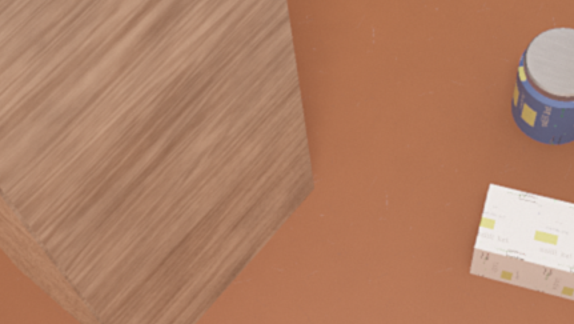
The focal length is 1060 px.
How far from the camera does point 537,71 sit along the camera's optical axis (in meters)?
1.058

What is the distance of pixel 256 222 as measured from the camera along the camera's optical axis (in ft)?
3.464

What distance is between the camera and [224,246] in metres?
1.024

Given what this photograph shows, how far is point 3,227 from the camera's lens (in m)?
0.849

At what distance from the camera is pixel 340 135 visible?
3.822ft

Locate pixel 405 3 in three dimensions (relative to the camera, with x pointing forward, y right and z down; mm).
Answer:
(1233, 139, -185)

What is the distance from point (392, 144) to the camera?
1154mm

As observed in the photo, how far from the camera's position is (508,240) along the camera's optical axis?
1020 mm

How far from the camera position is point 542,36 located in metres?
1.075

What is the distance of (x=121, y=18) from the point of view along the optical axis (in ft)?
2.148
